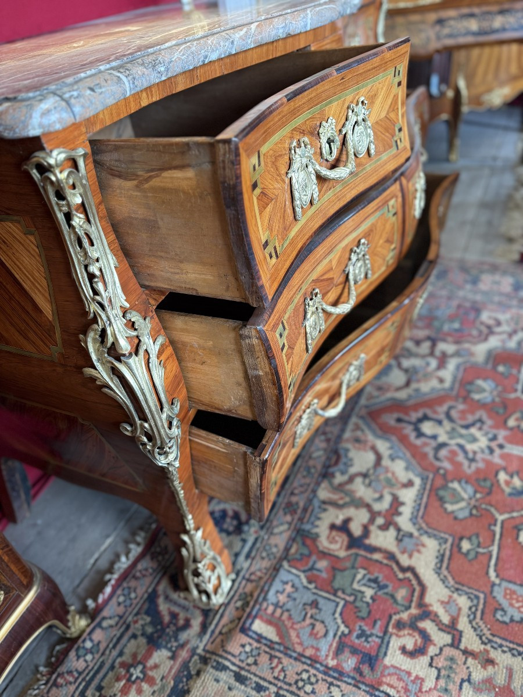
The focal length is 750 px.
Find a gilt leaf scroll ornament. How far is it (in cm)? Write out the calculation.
Location: (125, 360)
Edges: (52, 151), (219, 604)
Span in pixels = √((219 - 52)² + (604 - 151)²) = 483 px
Actual span ≈ 70.0 cm
Depth = focal length × actual span / span in pixels = 750 × 70.0 / 483 = 108.7 cm
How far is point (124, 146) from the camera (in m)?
1.009
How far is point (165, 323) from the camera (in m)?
1.176
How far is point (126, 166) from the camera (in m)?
1.023
